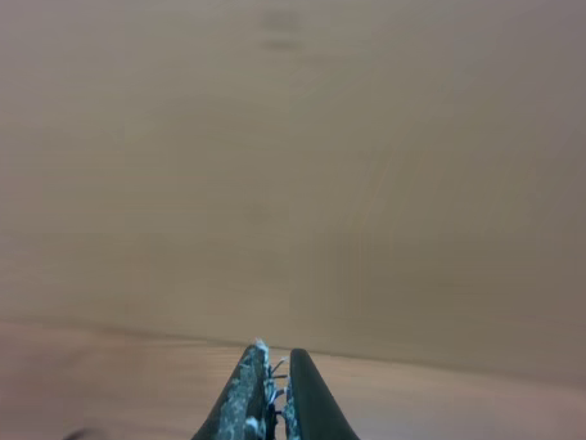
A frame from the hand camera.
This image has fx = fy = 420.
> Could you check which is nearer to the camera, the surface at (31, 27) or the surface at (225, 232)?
Looking at the surface at (31, 27) and the surface at (225, 232), the camera sits closer to the surface at (31, 27).
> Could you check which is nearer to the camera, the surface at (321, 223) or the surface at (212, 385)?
Looking at the surface at (321, 223) and the surface at (212, 385), the camera sits closer to the surface at (321, 223).
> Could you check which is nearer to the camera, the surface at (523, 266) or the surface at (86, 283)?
Looking at the surface at (523, 266) and the surface at (86, 283), the camera sits closer to the surface at (523, 266).
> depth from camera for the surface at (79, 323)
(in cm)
From the lens, the surface at (79, 323) is about 80.9 centimeters away.
